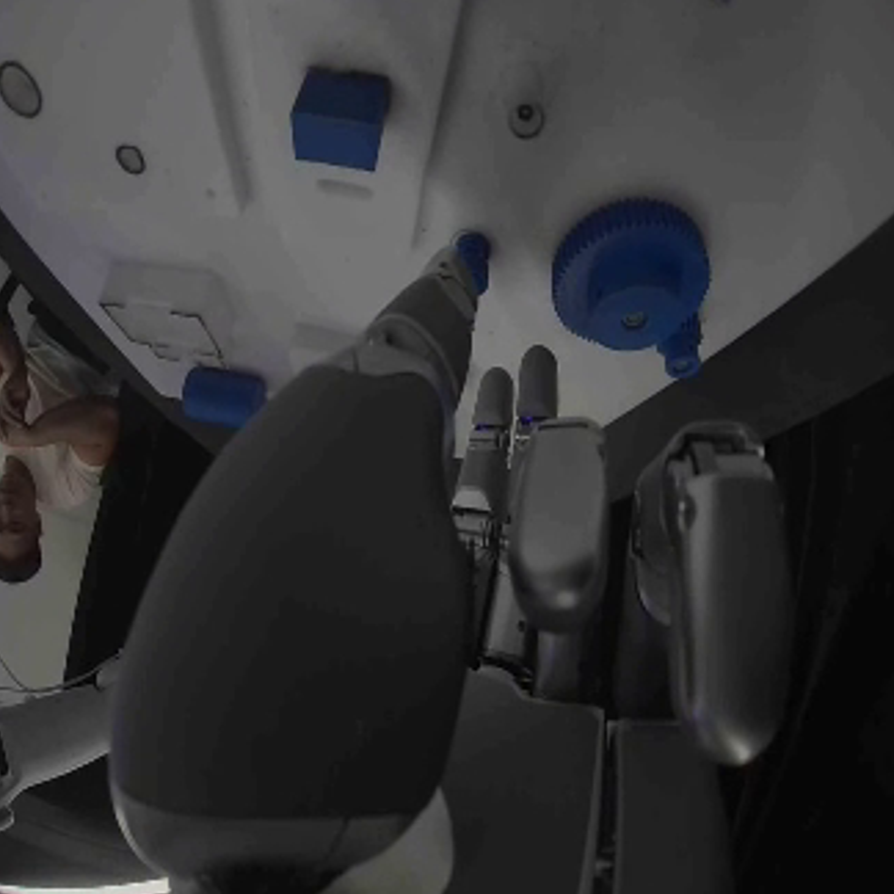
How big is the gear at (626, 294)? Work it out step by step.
Actual span ≈ 4.8 cm
Opposite edges: (619, 349), (641, 196)
Span in pixels = √((641 − 619)² + (349 − 196)²) = 155 px
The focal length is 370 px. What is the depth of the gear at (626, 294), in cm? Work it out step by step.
Depth = focal length × actual span ÷ span in pixels = 370 × 4.8 ÷ 155 = 11.5 cm
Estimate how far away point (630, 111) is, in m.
0.08
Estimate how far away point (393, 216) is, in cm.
12.1
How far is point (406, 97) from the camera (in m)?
0.08
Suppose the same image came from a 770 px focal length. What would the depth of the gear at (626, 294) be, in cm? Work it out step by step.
Depth = focal length × actual span ÷ span in pixels = 770 × 4.8 ÷ 155 = 23.8 cm
